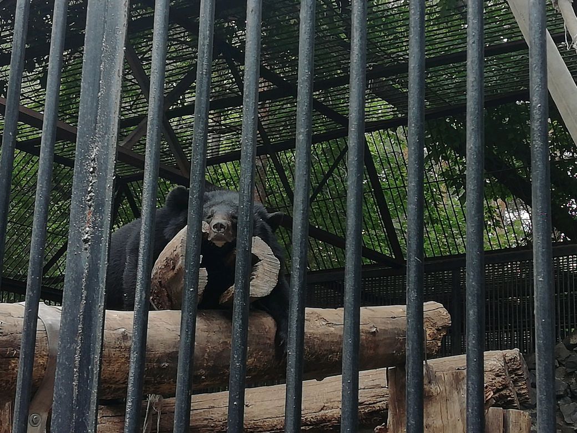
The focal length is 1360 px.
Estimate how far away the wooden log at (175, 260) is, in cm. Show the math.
Edge pixels: (180, 230), (180, 309)
Actual span ≈ 23.1 cm
Apparent span = 309 - 230 = 79 px
Distance from the camera = focal length · actual span / apparent span = 1360 · 23.1 / 79 = 397.7 cm
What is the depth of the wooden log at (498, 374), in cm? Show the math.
Edge pixels: (429, 364), (521, 353)
Actual span ≈ 29.2 cm
Apparent span = √((521 - 429)² + (364 - 353)²) = 93 px
Distance from the camera = focal length · actual span / apparent span = 1360 · 29.2 / 93 = 427.0 cm
